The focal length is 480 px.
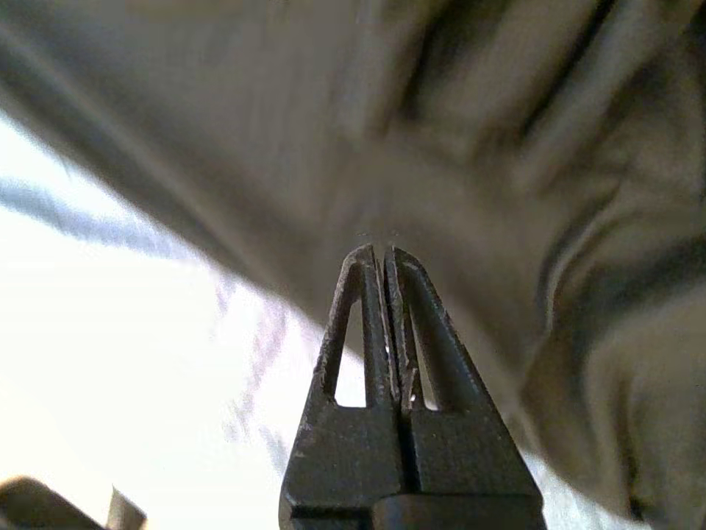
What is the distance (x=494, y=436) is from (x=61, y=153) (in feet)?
0.74

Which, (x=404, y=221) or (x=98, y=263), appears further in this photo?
(x=98, y=263)

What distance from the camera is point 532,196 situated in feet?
0.49

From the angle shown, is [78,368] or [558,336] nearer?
[558,336]

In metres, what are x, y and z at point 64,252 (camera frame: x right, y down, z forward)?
(-0.145, -0.006, 0.231)

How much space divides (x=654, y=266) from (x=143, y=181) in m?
0.19

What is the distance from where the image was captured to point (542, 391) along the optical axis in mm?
155

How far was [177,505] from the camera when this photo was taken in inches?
10.18

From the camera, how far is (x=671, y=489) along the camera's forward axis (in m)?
0.15

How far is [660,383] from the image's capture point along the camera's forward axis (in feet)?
0.47

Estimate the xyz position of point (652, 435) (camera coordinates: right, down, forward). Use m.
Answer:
(0.092, 0.052, 0.146)

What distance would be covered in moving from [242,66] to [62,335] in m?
0.18

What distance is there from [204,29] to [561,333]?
16.6 centimetres

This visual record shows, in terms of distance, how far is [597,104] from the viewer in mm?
125

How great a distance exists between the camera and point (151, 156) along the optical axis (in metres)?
0.20

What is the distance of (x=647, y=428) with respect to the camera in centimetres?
14.6

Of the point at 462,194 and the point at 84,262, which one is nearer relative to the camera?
the point at 462,194

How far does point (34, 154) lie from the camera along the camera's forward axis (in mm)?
221

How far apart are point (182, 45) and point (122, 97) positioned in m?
0.04

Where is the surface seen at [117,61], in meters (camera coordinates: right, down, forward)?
(-0.098, -0.085, 0.192)

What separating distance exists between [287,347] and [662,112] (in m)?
0.15
